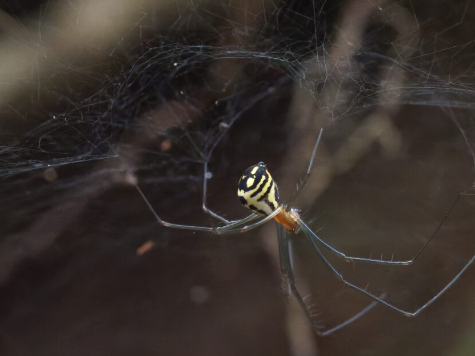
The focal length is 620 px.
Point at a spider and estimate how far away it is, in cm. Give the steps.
Position in the image: (288, 224)
Opposite edges: (134, 185), (431, 302)
Apparent span = sqrt((431 - 134)^2 + (302 - 185)^2) = 319 px
True span: about 3.5 cm
Distance = focal length * true span / apparent span = 620 * 3.5 / 319 = 6.8 cm
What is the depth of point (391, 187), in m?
0.075
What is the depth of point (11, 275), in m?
0.075
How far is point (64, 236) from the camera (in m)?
0.076
